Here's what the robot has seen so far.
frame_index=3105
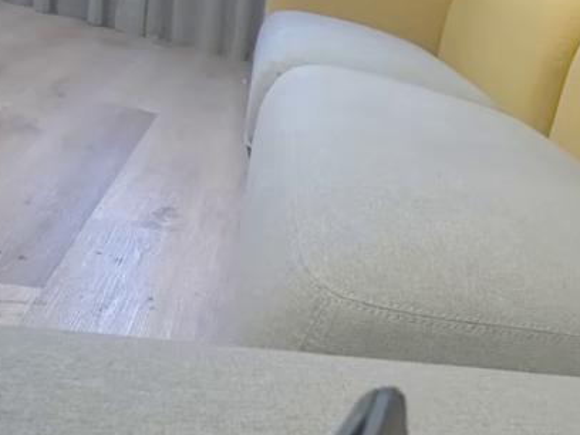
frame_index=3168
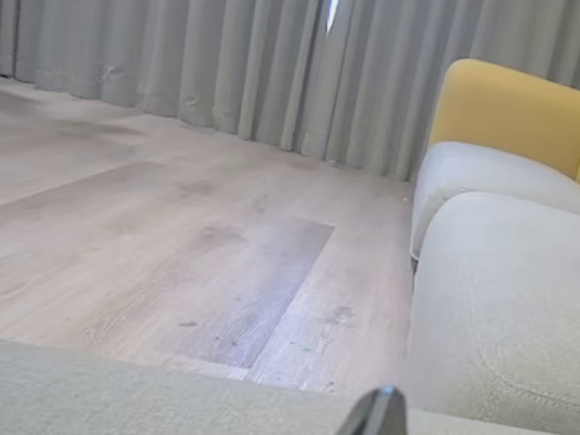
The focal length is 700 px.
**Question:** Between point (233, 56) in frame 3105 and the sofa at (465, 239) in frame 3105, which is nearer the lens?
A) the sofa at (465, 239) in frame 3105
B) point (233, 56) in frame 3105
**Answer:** A)

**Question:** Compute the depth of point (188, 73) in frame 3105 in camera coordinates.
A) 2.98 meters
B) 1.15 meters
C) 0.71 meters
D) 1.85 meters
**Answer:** A)

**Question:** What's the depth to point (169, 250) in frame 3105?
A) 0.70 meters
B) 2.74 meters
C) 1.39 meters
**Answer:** C)

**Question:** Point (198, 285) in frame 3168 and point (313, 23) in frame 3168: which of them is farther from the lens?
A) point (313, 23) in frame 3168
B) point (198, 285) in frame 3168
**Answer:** A)

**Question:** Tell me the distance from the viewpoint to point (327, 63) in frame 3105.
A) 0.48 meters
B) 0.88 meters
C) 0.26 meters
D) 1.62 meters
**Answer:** D)

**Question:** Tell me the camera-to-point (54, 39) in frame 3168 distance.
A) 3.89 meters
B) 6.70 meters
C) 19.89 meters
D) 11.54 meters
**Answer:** A)

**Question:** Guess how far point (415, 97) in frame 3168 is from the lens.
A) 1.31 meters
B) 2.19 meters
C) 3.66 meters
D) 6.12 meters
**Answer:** C)

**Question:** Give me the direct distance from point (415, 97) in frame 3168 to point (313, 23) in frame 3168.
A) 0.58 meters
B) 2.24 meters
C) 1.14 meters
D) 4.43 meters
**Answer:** A)

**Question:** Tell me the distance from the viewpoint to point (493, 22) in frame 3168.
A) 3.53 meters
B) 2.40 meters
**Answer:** A)

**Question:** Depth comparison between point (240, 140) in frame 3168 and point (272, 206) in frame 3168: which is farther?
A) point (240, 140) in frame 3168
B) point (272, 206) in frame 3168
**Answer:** A)

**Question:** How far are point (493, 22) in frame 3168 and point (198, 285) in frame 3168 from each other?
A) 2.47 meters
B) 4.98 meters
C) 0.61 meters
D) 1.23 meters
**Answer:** A)

